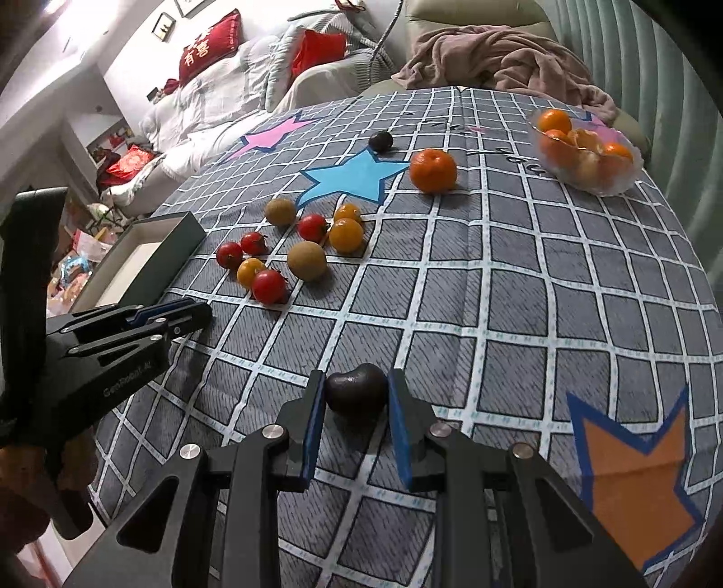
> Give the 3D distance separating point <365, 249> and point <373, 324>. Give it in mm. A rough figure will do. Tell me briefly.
About 59 mm.
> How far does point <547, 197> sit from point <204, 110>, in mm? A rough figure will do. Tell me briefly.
Best guess: 2230 mm.
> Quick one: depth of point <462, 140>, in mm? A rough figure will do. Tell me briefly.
It's about 249 mm away.
